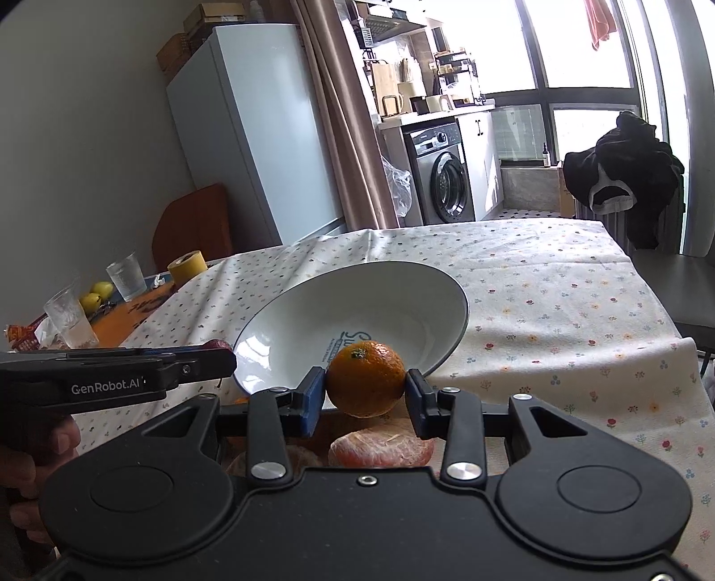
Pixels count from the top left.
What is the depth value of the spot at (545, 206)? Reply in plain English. I'd say 231.5 cm.
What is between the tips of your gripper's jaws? An orange
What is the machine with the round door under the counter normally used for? It is normally used for washing clothes.
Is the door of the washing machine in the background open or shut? Shut
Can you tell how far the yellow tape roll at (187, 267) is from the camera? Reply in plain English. Roughly 58.3 cm.
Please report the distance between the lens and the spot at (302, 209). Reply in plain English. Around 115.8 cm.
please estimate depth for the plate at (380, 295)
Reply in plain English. About 33.5 cm.
